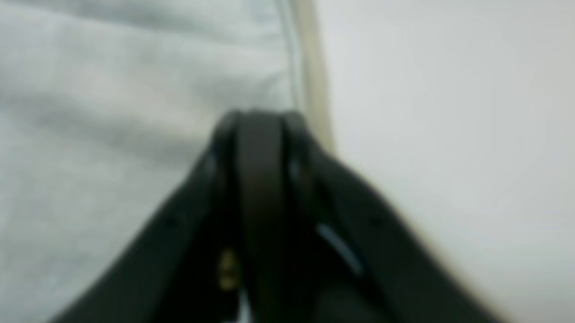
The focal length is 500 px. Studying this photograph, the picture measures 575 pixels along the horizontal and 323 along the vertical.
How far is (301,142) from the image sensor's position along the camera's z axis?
101 millimetres

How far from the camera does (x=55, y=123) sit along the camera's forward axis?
136mm

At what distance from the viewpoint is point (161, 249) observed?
0.08m

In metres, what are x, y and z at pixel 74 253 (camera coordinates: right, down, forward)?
(-0.057, 0.025, 0.130)

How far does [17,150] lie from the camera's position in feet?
0.45

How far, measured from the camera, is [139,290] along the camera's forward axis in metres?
0.07

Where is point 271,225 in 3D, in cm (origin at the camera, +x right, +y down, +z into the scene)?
(-0.3, 1.2, 9.3)

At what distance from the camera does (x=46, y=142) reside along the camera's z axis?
13.6 centimetres

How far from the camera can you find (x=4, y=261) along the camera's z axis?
13.0cm

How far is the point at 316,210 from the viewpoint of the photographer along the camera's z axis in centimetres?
9.3

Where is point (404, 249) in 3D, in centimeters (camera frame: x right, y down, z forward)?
(1.8, 1.4, 7.8)

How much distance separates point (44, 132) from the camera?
136 millimetres
